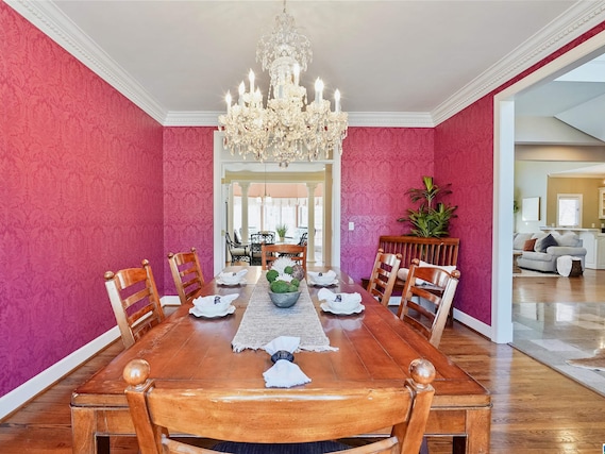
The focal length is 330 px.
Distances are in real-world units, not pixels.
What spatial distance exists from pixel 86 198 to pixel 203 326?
6.67 ft

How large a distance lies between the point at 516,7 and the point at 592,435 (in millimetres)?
2643

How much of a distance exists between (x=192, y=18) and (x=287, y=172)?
7.17m

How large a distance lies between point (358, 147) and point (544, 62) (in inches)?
86.3

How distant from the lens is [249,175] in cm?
990

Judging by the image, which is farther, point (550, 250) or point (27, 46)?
point (550, 250)

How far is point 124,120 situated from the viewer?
3.37 metres

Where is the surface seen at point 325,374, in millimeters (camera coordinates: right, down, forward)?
(64, 414, 942)

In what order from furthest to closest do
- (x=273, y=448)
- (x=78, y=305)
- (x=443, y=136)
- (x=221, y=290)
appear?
(x=443, y=136)
(x=78, y=305)
(x=221, y=290)
(x=273, y=448)

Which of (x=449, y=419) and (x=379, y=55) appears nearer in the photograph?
(x=449, y=419)

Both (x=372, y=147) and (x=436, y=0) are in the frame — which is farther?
(x=372, y=147)

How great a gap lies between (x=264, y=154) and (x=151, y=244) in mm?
2110

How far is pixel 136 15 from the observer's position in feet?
7.53

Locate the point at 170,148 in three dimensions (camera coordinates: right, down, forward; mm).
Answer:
(-1785, -1063, 4454)

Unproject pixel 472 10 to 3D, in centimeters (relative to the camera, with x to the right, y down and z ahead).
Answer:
(116, -148, 234)

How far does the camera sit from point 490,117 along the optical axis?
3471 mm

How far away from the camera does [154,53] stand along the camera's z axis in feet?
9.31

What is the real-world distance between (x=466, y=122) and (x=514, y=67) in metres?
0.90

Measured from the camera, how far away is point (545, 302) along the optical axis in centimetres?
493

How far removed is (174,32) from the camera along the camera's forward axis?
2.51m

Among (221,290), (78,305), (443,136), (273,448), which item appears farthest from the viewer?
(443,136)

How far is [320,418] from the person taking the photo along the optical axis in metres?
0.50

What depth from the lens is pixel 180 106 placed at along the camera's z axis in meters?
4.17
